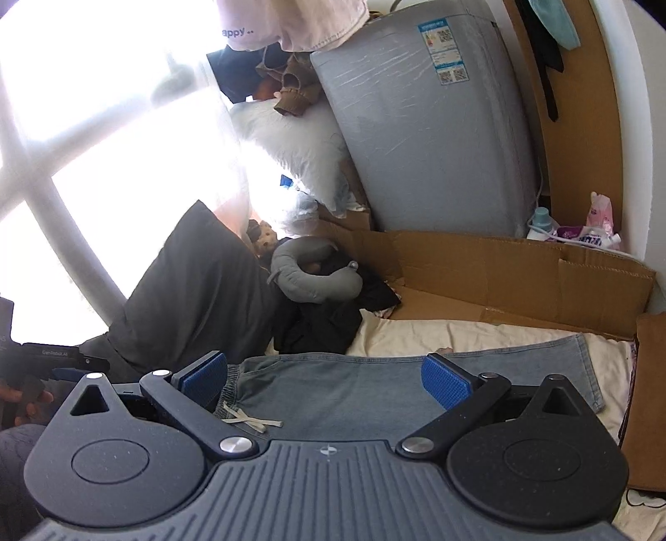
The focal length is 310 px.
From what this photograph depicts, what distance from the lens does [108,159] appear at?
2.140 feet

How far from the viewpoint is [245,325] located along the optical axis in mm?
903

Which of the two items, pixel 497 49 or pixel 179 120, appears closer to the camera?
pixel 497 49

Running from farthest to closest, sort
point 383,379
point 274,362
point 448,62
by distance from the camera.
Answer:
point 274,362, point 383,379, point 448,62

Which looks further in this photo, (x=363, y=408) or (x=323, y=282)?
(x=323, y=282)

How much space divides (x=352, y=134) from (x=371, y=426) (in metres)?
0.748

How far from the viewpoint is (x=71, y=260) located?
0.593 meters

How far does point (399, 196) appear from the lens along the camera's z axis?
2.729 feet

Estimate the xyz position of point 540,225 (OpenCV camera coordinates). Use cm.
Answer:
(51.2, -14.2, 62.2)

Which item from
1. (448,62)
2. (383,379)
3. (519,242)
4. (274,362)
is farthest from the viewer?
(274,362)

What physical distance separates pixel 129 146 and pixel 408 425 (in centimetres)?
101.0

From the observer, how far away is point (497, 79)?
1.660ft

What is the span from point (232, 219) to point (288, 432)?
2.158 feet

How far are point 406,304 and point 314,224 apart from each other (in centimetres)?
40.1

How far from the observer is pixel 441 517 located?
37 millimetres

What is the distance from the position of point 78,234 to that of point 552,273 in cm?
114.4

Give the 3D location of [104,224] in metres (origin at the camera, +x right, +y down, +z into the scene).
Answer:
(-0.613, -0.163, 0.682)

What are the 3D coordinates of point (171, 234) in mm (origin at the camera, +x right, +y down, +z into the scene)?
(-463, -144, 832)

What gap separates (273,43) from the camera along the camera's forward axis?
637 mm

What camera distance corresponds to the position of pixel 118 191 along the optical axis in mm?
695

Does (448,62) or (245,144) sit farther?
(245,144)

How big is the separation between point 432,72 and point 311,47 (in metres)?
0.309

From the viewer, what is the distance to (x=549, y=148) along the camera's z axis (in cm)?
65.5
